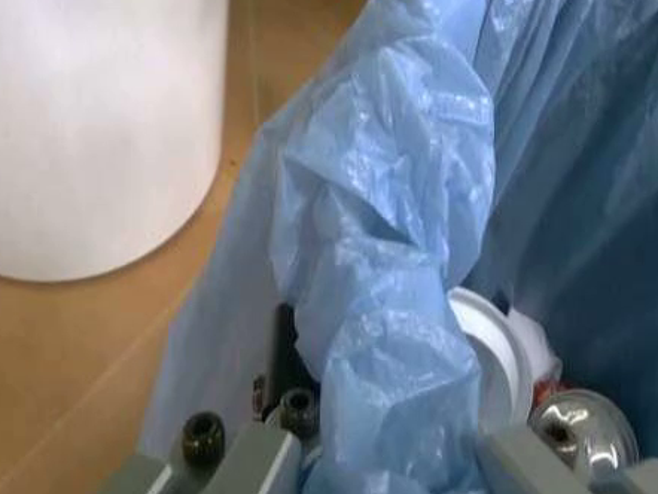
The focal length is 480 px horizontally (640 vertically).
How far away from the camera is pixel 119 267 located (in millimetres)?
497

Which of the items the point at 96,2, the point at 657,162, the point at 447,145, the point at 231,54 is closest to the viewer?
the point at 447,145

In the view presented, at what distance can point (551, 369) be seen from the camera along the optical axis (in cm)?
25.0

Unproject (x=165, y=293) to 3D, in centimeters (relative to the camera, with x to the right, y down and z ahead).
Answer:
(-16.8, 3.6, 49.3)

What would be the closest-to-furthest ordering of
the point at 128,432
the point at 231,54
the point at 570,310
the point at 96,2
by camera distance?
the point at 570,310 → the point at 96,2 → the point at 128,432 → the point at 231,54

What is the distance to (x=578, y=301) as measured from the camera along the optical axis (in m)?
0.24

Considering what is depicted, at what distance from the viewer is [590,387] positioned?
0.818 feet

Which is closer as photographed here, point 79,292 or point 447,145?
point 447,145

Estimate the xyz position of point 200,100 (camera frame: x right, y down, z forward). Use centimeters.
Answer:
(-12.2, -10.4, 46.3)

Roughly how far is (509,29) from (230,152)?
484mm

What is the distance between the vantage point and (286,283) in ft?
0.36

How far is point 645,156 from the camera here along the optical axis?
0.20 metres

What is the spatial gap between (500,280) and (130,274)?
1.259 ft

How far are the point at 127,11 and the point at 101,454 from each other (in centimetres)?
27.2

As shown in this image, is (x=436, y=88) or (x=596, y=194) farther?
(x=596, y=194)

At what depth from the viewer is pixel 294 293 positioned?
0.11 meters

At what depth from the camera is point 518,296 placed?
25.2 centimetres

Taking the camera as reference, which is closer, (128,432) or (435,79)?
(435,79)

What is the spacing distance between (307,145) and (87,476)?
0.39m

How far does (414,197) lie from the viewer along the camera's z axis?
0.365 feet

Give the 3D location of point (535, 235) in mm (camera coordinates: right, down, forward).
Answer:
(98, -4, 235)

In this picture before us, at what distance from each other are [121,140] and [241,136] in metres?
0.23
